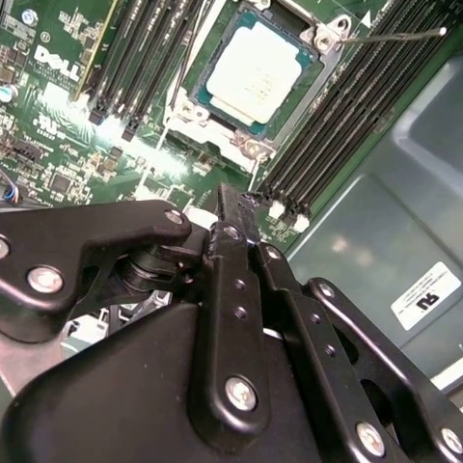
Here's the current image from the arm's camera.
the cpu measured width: 0.043 metres.
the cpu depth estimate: 0.212 metres.
